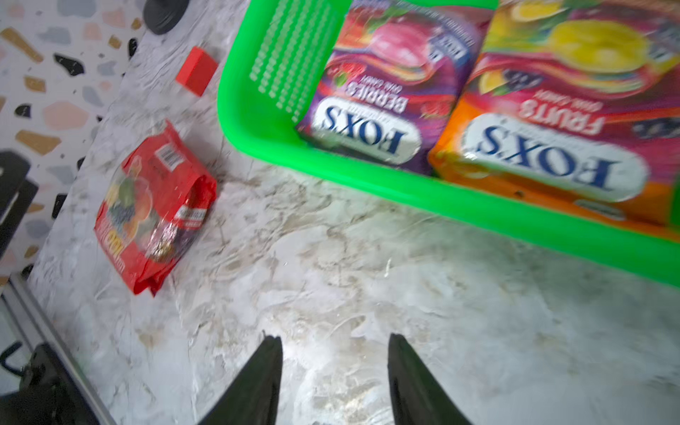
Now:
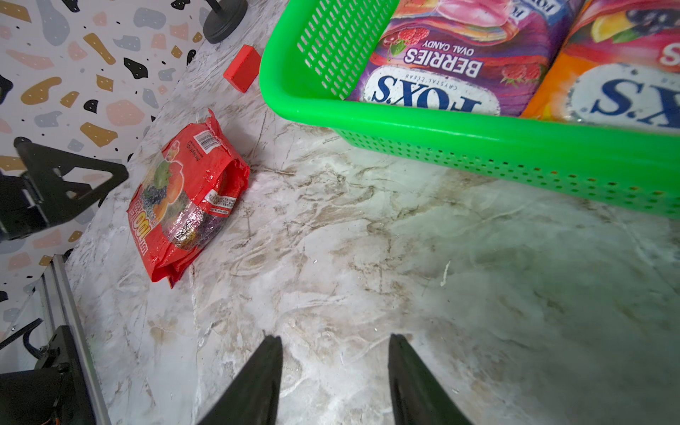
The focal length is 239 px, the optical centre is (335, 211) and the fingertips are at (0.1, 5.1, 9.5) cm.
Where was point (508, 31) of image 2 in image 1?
[426, 71]
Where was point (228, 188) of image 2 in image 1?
[198, 201]
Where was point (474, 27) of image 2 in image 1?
[401, 66]
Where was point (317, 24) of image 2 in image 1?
[267, 52]
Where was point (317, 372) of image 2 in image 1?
[294, 353]
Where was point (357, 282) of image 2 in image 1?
[321, 279]
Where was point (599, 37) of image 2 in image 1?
[484, 89]
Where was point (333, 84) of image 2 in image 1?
[286, 107]
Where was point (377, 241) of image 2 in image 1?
[336, 244]
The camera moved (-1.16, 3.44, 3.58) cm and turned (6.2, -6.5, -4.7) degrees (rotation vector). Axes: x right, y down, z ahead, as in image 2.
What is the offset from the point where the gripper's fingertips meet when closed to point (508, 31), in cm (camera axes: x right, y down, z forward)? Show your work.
Match in image 1: (426, 71)
Lens distortion: small
Corrected for the turn = (426, 71) rotated by (-6.2, 6.5, 4.7) degrees = (463, 106)
Shift in y = 106 - 31 = 75 px
Pixels from centre = 106 - 211 = -105 px
Depth = (focal length * move down - pixels from centre * move ahead) / shift = (239 * 3.44 - (-105) * 3.58) / 75 = (822.16 - (-375.9)) / 75 = 1198.06 / 75 = 16.0 cm
Right of the camera ≈ 11.7 cm
Down from the camera ≈ -11.3 cm
From the fingertips = (right, down, depth) - fingertips = (11.7, -11.3, 16.0) - (0.1, 5.1, 9.5) = (11.6, -16.4, 6.5) cm
Between the fingers? no
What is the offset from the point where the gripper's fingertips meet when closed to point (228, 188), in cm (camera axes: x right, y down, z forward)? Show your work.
Match in image 1: (198, 201)
Lens distortion: small
Corrected for the turn = (198, 201) rotated by (-6.2, 6.5, 4.7) degrees = (232, 217)
Shift in y = 217 - 188 = 29 px
Pixels from centre = 217 - 211 = 6 px
Depth = (focal length * move down - pixels from centre * move ahead) / shift = (239 * 3.44 - 6 * 3.58) / 29 = (822.16 - 21.48) / 29 = 800.68 / 29 = 27.6 cm
Right of the camera ≈ -12.3 cm
Down from the camera ≈ -2.5 cm
From the fingertips = (right, down, depth) - fingertips = (-12.3, -2.5, 27.6) - (0.1, 5.1, 9.5) = (-12.4, -7.6, 18.1) cm
Between the fingers? no
